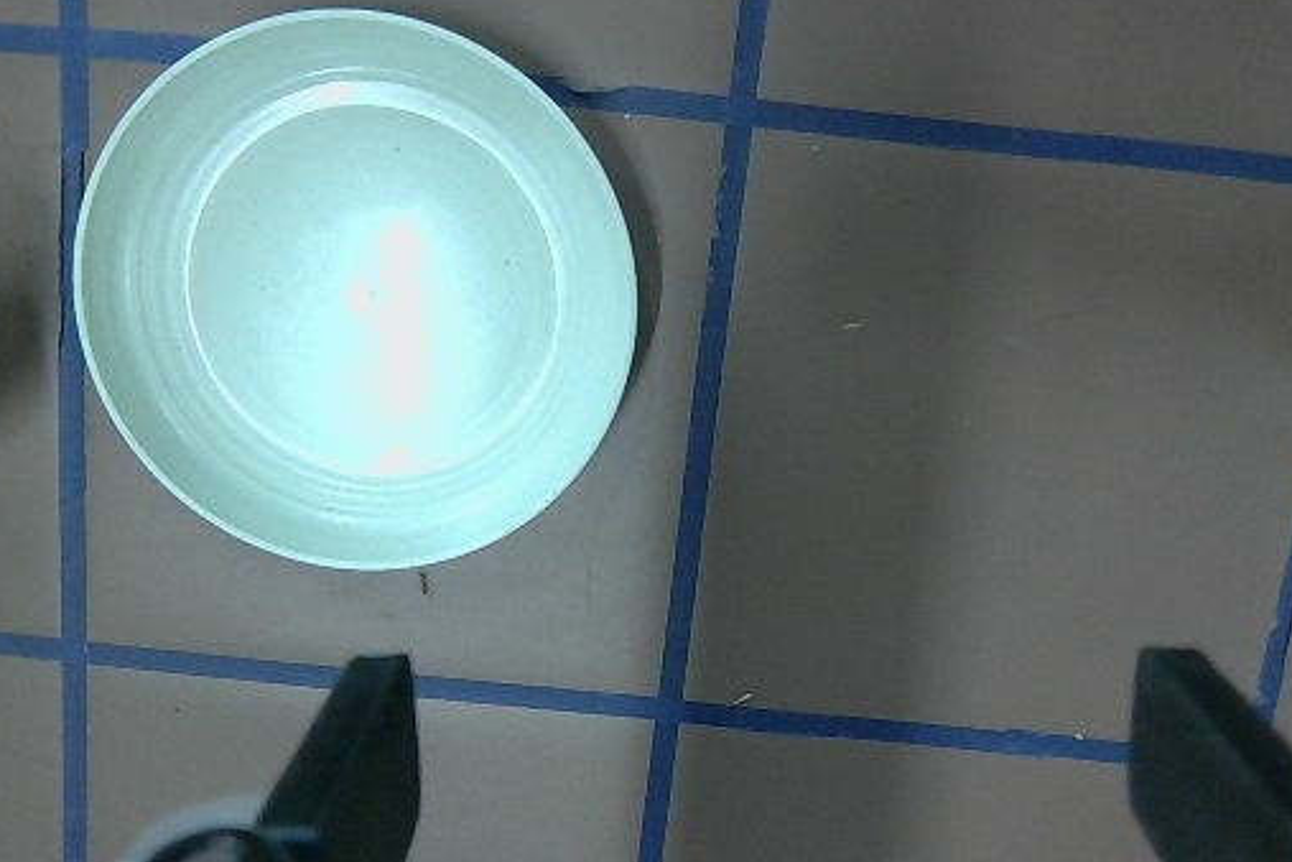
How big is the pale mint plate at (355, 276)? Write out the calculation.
Actual size ≈ 19.7 cm
Edge pixels: (75, 289), (635, 289)
Apparent size = 635 - 75 = 560 px
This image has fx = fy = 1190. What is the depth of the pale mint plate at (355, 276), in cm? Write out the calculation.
Distance from the camera = focal length * actual size / apparent size = 1190 * 19.7 / 560 = 41.9 cm
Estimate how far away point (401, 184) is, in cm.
42.9
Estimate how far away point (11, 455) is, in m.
0.459
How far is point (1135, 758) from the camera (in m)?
0.144
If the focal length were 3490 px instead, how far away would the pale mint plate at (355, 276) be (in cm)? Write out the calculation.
Distance from the camera = focal length * actual size / apparent size = 3490 * 19.7 / 560 = 122.8 cm
